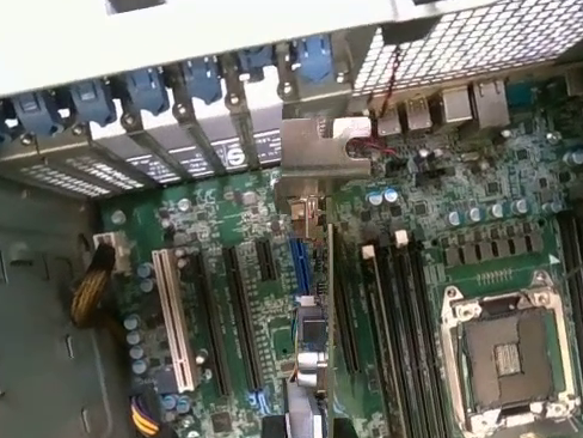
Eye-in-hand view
### If the blue clips were pushed to the left in the image, would it end up nearer the photo's centre?
A. yes B. no
B

### For the processor socket to be kept by the crop, which half of the frame should be trimmed off, right or left?
A. right B. left
B

### If a wiper moved rightward across the whole photo, which would it pass later, the blue clips or the processor socket?
A. the blue clips B. the processor socket
B

### Moving at the same steady speed straight from the camera, which could the gripper reach first, the blue clips or the processor socket?
A. the blue clips B. the processor socket
A

